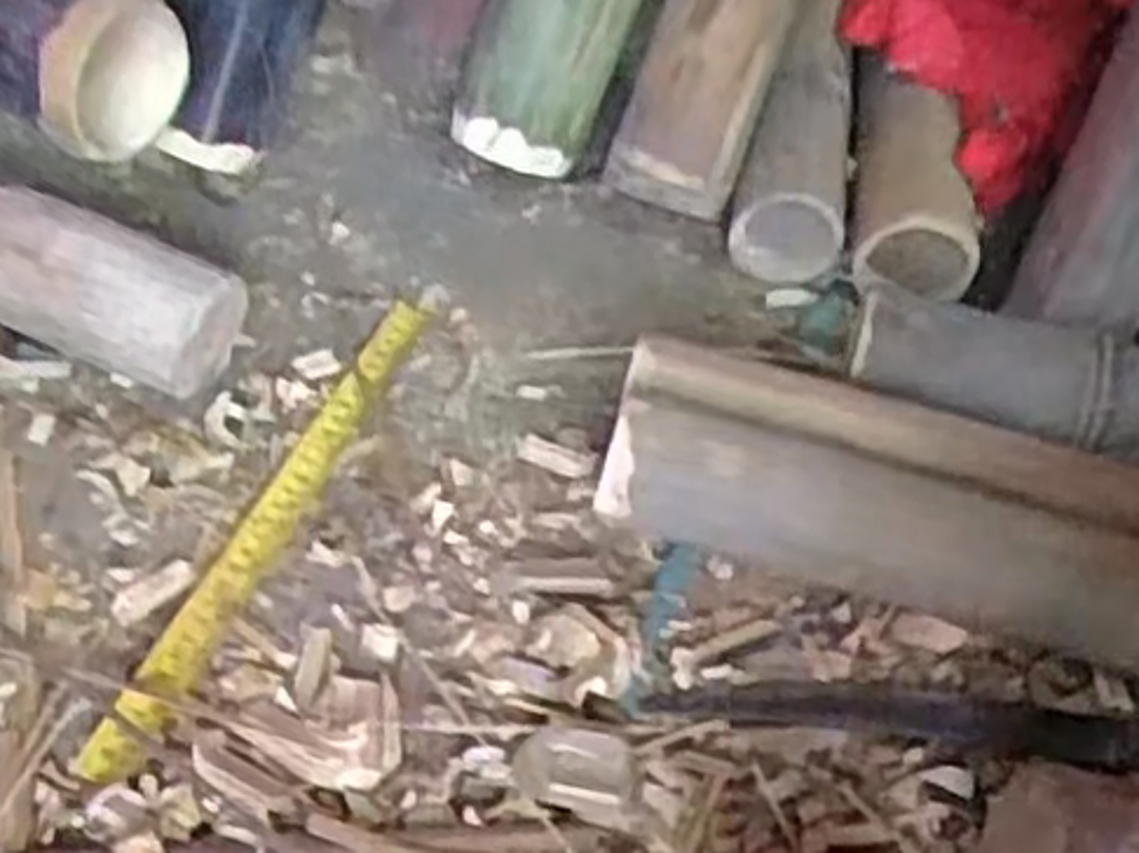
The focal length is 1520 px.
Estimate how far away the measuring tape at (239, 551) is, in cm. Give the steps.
Endpoints: (427, 305), (88, 786)
Real span ≈ 24.6 cm
Apparent span = √((427 − 88)² + (786 − 305)²) = 588 px
Distance = focal length × real span ÷ apparent span = 1520 × 24.6 ÷ 588 = 63.6 cm
